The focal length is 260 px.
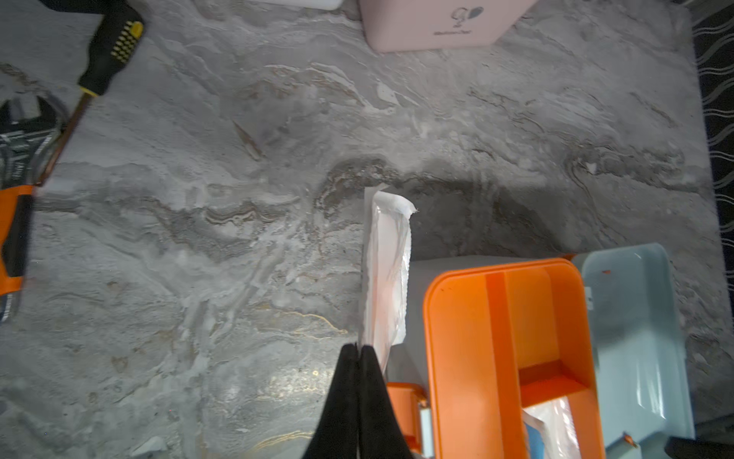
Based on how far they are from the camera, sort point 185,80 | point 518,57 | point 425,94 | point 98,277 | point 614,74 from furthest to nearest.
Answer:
point 614,74
point 518,57
point 425,94
point 185,80
point 98,277

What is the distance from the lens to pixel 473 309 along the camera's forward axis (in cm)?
23.3

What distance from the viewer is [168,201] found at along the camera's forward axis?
274 millimetres

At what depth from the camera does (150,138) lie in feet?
0.907

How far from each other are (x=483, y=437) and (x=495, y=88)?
16.06 inches

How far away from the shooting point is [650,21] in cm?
48.1

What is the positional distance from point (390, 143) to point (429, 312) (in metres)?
0.216

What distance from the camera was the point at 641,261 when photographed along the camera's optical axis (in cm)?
30.7

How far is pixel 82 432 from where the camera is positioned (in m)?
0.244

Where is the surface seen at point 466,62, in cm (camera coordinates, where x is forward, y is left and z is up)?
(37.8, -15.6, 21.3)

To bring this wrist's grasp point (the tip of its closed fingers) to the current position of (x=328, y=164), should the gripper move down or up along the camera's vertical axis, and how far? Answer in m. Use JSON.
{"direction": "up", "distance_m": 0.112}

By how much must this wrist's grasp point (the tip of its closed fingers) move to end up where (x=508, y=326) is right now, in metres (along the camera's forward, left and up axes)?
(0.124, -0.126, -0.037)

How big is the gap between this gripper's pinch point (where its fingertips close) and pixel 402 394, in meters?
0.143

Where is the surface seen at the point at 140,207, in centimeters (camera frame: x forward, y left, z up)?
(26.9, 23.1, 0.9)

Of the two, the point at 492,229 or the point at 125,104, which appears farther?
the point at 492,229

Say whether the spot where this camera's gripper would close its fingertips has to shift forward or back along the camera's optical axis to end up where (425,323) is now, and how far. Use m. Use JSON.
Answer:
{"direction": "forward", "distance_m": 0.098}

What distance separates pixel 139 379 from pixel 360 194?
293mm

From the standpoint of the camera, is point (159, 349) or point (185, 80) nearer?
point (159, 349)

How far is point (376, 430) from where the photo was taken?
0.059 metres

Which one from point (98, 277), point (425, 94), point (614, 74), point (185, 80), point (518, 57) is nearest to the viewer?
point (98, 277)

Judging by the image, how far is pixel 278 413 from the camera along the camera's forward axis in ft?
0.929

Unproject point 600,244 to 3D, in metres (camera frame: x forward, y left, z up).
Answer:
(0.406, -0.379, -0.041)

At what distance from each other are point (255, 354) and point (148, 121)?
0.866 feet

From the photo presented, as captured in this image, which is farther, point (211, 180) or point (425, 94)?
point (425, 94)

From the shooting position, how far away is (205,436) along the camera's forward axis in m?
0.266

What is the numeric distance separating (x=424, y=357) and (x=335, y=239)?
158 mm

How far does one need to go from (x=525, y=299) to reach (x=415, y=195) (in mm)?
162
